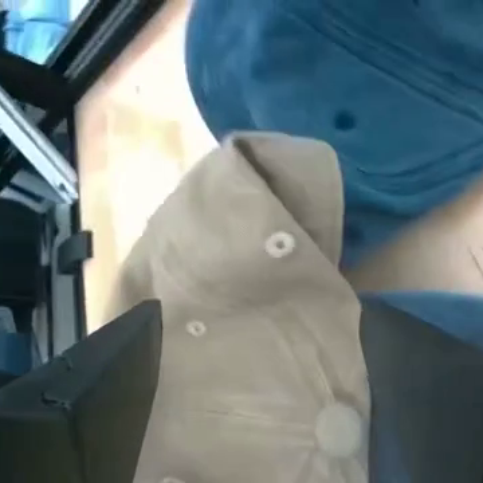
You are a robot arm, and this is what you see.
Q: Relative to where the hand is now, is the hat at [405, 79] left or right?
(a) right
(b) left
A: (a) right
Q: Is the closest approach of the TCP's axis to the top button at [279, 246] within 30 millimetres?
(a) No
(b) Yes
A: (b) Yes
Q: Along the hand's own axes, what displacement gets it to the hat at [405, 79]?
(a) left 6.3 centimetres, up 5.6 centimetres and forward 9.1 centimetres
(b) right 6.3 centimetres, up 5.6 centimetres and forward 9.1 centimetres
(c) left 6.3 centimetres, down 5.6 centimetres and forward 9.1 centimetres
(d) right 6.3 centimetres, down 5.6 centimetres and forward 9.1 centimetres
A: (b) right 6.3 centimetres, up 5.6 centimetres and forward 9.1 centimetres
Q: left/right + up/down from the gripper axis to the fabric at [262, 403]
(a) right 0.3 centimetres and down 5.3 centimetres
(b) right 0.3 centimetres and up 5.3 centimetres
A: (a) right 0.3 centimetres and down 5.3 centimetres
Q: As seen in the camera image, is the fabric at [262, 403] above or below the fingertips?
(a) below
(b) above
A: (a) below
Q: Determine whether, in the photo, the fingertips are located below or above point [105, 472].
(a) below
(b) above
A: (b) above
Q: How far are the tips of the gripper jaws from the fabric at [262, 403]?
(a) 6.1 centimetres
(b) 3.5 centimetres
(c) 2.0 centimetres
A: (a) 6.1 centimetres
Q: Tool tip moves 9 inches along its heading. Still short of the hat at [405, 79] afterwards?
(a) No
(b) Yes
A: (a) No
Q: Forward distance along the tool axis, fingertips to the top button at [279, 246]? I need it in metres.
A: 0.024 metres.
